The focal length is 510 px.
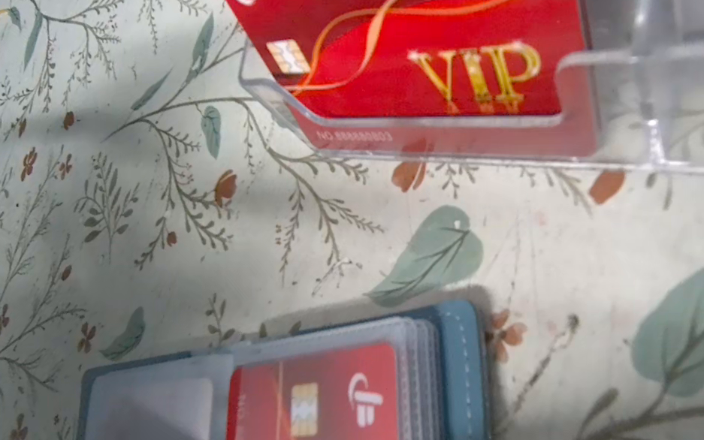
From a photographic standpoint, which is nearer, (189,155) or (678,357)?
(678,357)

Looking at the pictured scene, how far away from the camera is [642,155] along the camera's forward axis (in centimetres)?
9.7

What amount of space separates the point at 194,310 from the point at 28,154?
186mm

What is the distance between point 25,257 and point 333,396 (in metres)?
0.223

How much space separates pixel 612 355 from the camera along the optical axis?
0.090 meters

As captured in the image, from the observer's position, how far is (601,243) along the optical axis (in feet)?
0.319

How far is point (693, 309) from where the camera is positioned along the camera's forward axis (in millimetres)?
83

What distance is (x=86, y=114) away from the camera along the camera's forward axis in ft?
0.908

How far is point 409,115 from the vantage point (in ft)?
0.406

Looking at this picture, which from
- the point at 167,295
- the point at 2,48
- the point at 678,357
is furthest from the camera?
the point at 2,48

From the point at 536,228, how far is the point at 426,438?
48 millimetres

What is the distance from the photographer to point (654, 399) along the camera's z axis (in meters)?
0.083

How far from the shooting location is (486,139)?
0.371 feet

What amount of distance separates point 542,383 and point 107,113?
9.23 inches

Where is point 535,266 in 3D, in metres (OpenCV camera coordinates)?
(0.040, 0.010, 0.105)

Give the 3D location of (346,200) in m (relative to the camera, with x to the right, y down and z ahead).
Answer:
(0.000, -0.005, 0.148)

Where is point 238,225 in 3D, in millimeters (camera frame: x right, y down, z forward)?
(-36, 2, 177)

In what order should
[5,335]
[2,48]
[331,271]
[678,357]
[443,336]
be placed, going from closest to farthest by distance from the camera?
[678,357] → [443,336] → [331,271] → [5,335] → [2,48]

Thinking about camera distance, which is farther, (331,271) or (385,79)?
(331,271)

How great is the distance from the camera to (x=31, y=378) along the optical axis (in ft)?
0.793

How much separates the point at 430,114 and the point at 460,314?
44 mm

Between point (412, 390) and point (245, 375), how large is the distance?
52 millimetres

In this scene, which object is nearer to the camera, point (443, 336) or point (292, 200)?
point (443, 336)
